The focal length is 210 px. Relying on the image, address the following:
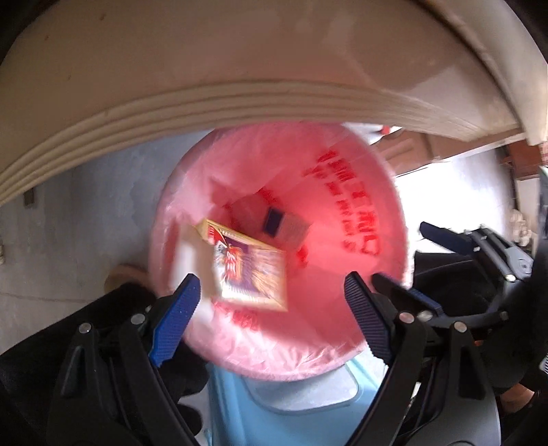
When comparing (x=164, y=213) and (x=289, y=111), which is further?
(x=164, y=213)

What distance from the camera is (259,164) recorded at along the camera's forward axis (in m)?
0.236

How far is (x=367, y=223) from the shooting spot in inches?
9.82

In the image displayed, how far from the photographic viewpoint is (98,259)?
0.337 metres

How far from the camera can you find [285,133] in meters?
0.188

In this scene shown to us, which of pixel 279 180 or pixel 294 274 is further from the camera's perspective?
pixel 294 274

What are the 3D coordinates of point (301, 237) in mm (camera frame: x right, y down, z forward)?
(51, 32, 391)

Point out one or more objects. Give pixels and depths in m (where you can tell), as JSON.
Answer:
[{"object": "pink bag", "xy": [274, 371], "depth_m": 0.157}, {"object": "light blue stool", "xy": [291, 412]}]

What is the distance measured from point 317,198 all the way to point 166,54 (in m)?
0.292

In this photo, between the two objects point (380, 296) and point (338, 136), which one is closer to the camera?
point (380, 296)

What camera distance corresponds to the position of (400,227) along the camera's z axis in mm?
203

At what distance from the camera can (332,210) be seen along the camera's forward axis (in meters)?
0.303

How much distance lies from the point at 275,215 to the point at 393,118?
296 mm

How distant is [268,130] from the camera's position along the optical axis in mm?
177

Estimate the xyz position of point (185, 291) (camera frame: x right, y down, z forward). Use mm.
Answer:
(-44, 35, 95)

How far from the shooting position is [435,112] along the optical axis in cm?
8.0

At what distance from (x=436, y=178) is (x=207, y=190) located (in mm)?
794

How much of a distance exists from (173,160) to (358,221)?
374 mm
